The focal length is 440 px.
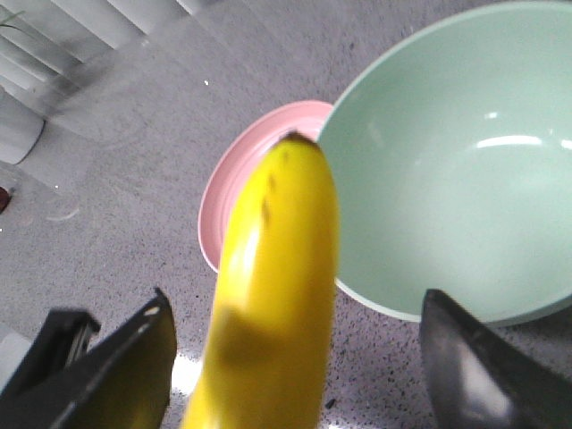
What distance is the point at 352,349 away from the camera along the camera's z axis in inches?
12.81

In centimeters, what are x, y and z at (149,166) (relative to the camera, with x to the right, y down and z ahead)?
(-21.4, -5.9, 67.3)

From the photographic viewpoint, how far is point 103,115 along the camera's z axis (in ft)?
2.982

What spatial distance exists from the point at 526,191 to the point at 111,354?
28.1cm

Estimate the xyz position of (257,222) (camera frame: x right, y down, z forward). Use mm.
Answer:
(-9, 5, 123)

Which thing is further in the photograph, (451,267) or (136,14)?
(136,14)

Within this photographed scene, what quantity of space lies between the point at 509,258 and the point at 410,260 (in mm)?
61

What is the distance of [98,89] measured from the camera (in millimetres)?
1011

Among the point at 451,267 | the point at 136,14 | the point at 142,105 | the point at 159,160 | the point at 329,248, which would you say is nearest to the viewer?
the point at 329,248

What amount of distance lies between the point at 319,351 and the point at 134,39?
105.0 cm

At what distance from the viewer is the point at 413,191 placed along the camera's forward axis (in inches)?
13.00

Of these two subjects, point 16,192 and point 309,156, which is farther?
point 16,192

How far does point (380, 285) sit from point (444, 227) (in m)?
0.078

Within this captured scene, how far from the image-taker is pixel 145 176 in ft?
2.189

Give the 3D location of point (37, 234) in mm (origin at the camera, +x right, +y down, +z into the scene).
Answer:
(-477, 55, 834)

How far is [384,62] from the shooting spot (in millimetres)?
304

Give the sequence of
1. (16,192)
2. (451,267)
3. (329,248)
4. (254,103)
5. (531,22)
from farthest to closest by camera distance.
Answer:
(16,192) > (254,103) > (451,267) > (531,22) > (329,248)

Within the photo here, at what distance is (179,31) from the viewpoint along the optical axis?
86.2cm

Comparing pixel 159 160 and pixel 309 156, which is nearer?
pixel 309 156

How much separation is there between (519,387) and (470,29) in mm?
258

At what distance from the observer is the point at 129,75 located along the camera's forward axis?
3.034 feet

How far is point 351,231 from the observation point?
12.07 inches

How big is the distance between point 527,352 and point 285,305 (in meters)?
0.206
